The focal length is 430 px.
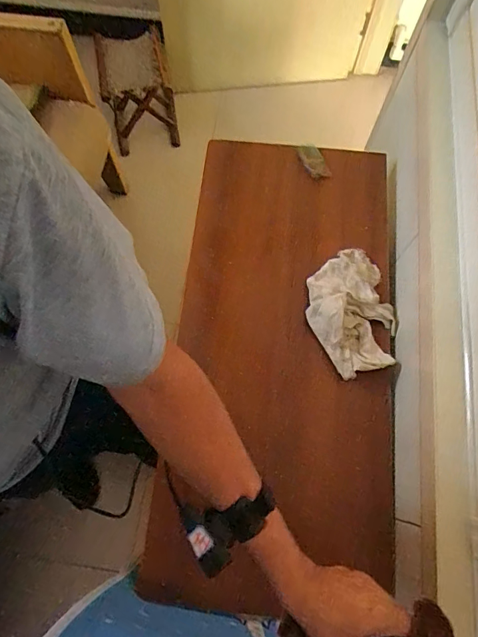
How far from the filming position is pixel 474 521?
0.548 meters

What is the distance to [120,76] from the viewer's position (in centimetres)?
156.6

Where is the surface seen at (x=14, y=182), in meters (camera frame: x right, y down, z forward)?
(-0.110, -0.067, 0.210)

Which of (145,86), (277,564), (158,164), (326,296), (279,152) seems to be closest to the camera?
(277,564)

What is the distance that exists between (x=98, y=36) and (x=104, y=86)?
0.201m

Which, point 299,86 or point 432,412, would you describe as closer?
point 432,412

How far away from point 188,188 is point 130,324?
5.114ft

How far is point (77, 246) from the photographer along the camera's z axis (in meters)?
0.258

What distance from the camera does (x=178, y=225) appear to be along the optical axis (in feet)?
6.021

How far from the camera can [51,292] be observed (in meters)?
0.263

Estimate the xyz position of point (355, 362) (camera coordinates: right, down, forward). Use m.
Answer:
(0.202, 0.076, 0.748)

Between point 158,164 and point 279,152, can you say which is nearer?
point 279,152

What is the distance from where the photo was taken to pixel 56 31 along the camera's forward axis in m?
1.040

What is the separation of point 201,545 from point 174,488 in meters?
0.062

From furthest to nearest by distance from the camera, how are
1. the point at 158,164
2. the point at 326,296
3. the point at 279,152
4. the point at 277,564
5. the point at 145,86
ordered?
the point at 158,164 > the point at 145,86 > the point at 279,152 > the point at 326,296 > the point at 277,564

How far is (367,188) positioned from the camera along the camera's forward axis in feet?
2.997

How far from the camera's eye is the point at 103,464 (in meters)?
1.101

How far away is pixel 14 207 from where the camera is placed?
214mm

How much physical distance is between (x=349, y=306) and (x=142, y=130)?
134.1 cm

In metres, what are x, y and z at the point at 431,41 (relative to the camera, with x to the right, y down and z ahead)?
(0.385, -0.553, 0.858)

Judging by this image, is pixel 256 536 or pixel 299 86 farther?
pixel 299 86

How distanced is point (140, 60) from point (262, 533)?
170.8 cm

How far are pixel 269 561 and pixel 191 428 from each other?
0.144 meters
